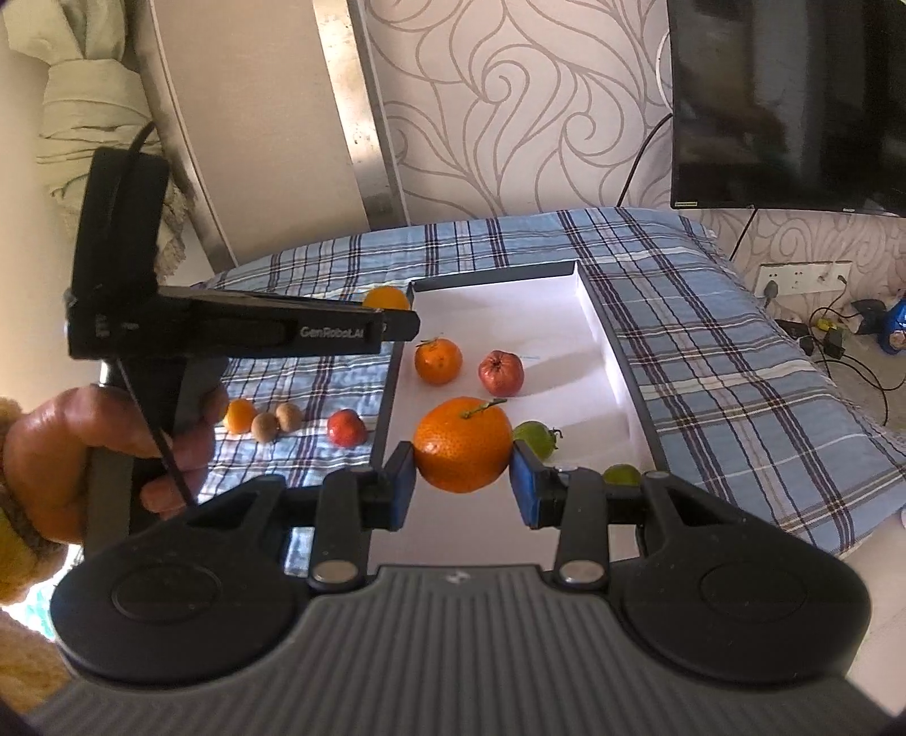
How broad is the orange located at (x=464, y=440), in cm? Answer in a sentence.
The true width of the orange located at (x=464, y=440) is 3.1 cm.
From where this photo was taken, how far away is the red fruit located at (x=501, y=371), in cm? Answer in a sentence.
The camera is separated from the red fruit located at (x=501, y=371) by 30.3 cm.
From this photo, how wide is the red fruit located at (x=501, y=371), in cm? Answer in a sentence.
The real width of the red fruit located at (x=501, y=371) is roughly 3.3 cm.
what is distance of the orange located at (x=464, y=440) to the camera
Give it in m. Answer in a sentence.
The estimated depth of the orange located at (x=464, y=440) from the camera is 0.127 m.
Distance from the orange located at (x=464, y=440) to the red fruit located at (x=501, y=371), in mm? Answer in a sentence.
The red fruit located at (x=501, y=371) and the orange located at (x=464, y=440) are 178 mm apart.
